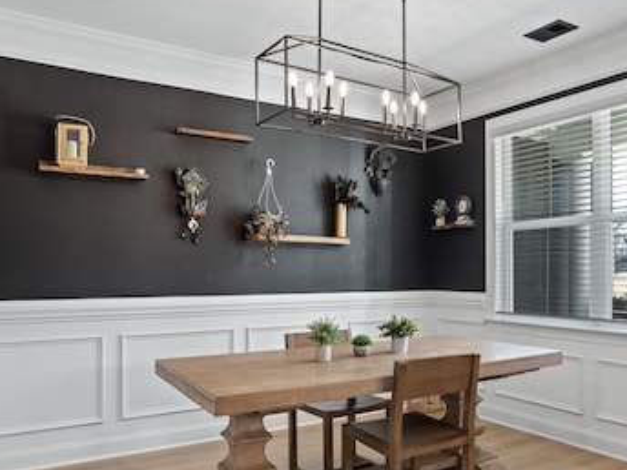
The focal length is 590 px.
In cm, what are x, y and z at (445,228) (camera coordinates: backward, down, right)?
(-494, -5, 114)

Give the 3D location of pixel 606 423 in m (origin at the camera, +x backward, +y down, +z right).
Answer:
(-3.51, 1.23, 1.90)

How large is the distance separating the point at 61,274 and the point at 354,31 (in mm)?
2366

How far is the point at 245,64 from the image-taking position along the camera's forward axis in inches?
176

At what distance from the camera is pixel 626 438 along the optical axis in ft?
11.1

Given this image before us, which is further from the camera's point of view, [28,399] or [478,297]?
[478,297]

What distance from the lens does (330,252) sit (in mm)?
4799

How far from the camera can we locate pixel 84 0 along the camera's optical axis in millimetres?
3607

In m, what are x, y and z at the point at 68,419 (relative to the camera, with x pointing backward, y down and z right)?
(-3.89, 1.17, -1.50)

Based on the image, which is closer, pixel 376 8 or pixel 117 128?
pixel 376 8

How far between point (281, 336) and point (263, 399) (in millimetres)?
2204

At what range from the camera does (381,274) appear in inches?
197

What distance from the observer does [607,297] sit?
369 cm

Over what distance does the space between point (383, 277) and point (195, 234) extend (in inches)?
63.9

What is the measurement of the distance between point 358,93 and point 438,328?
6.92 ft

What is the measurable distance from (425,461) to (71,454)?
232cm

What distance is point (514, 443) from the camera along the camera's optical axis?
3.80 m

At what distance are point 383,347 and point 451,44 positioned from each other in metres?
2.05

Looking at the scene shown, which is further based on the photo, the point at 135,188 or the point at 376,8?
the point at 135,188

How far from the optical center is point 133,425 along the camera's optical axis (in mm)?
4058

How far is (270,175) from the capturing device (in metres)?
4.59
